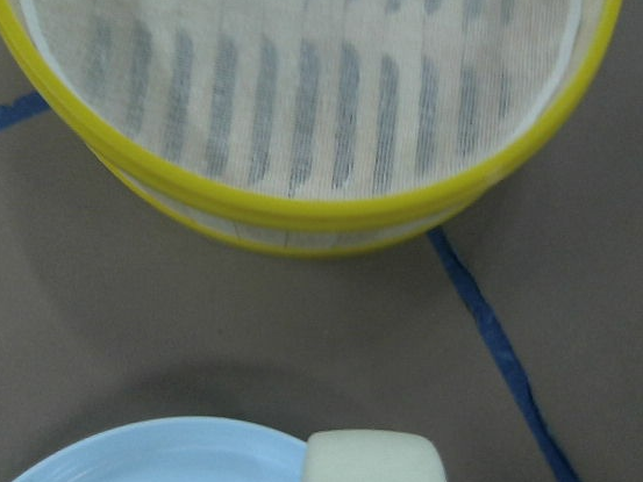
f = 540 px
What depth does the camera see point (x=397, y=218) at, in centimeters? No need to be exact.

17 centimeters.

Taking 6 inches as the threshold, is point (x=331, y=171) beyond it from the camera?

Yes.

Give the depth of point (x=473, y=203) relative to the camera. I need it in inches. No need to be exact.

9 inches.

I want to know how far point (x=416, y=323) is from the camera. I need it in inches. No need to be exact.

9 inches.

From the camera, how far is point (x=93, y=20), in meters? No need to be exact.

0.20 meters.

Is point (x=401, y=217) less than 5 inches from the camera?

No.

